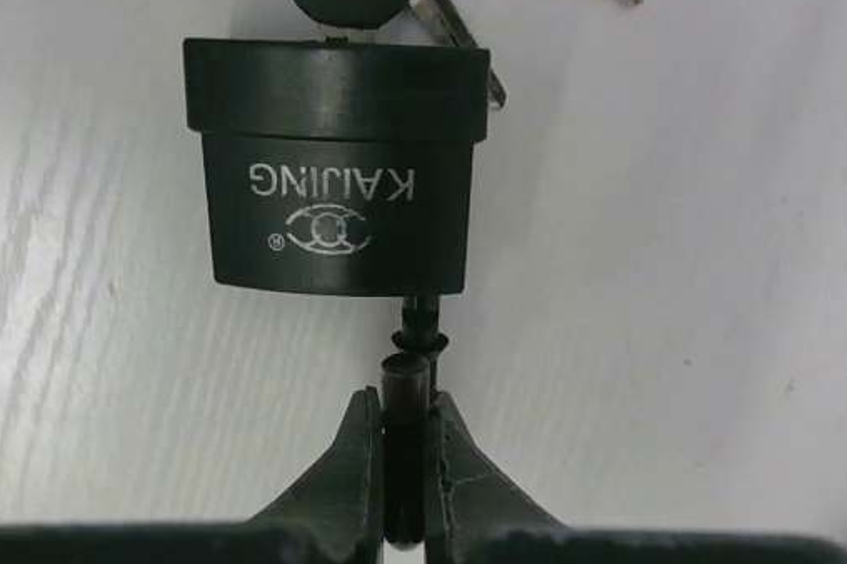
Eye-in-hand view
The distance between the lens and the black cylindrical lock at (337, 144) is 4.4 inches.
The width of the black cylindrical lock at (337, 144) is 1.9 inches.
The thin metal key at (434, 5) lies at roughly 5.4 inches from the camera.
